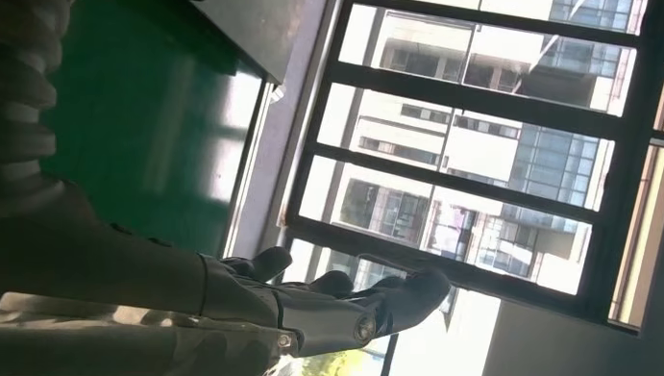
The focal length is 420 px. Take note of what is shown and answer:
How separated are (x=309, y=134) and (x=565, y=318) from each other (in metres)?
1.482

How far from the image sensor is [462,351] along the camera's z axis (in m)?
1.902

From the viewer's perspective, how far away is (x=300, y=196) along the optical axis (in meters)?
2.181

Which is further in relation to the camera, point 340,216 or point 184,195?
point 340,216

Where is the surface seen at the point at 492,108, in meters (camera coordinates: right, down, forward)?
(0.776, -0.385, 1.970)

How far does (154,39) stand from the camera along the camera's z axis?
1.547 ft

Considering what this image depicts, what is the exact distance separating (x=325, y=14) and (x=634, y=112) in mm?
1534

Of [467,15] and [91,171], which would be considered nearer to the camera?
[91,171]

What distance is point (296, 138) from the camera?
2109 millimetres

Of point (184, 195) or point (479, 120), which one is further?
point (479, 120)

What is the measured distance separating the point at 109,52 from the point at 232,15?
17.8 cm

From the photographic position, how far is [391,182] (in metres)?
2.077

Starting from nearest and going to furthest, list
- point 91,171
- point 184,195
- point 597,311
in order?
1. point 91,171
2. point 184,195
3. point 597,311

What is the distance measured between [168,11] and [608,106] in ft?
6.585

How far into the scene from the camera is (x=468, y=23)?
205.3 cm

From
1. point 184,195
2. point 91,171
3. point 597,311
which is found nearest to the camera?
point 91,171

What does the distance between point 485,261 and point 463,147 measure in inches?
21.58

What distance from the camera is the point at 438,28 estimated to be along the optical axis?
82.25 inches

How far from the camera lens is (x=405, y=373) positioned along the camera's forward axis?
196.5 cm

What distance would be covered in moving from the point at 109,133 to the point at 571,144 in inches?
77.17

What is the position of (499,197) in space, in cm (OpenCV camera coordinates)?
(78.8, 4.5, 193.4)

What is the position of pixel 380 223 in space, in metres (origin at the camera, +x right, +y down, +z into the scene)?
(0.243, 0.177, 2.081)

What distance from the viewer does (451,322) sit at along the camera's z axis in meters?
1.930
